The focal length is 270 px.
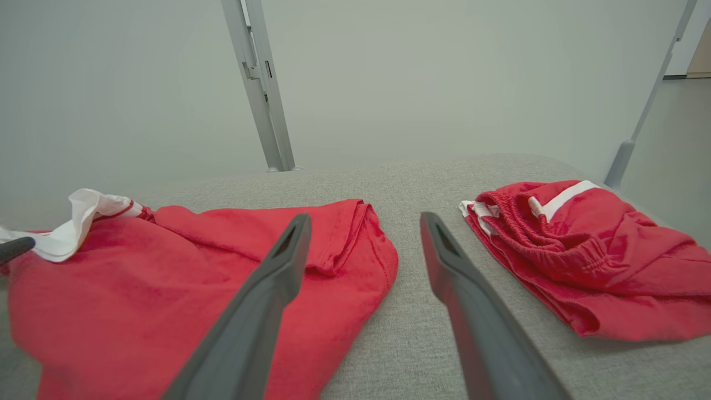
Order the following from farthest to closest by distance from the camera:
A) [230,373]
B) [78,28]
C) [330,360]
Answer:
[78,28]
[330,360]
[230,373]

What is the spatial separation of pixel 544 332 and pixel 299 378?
16.5cm

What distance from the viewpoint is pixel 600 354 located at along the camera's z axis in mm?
170

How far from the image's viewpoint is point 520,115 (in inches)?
27.21

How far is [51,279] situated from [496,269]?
381 millimetres

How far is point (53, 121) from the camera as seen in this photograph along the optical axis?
0.659 meters

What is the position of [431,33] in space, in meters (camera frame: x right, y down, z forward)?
(0.167, -0.360, 0.589)

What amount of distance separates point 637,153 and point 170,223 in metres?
1.127

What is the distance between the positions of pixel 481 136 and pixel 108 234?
759mm

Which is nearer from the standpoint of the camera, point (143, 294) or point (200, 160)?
point (143, 294)

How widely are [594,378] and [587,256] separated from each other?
7.4 centimetres

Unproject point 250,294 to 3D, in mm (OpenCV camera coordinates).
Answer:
(-27, 25, 72)

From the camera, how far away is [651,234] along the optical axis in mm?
211

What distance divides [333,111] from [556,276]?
581mm

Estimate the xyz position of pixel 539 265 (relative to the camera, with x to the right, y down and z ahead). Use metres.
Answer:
(0.137, 0.049, 0.200)

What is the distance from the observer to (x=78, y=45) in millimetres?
576

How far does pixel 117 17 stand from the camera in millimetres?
555

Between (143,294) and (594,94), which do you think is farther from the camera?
(594,94)

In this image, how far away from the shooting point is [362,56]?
23.88 inches

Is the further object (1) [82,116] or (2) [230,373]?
(1) [82,116]

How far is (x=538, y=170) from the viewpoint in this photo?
386mm

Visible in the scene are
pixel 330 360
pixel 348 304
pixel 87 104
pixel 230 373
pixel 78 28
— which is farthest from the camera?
pixel 87 104

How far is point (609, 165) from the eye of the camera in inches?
30.61
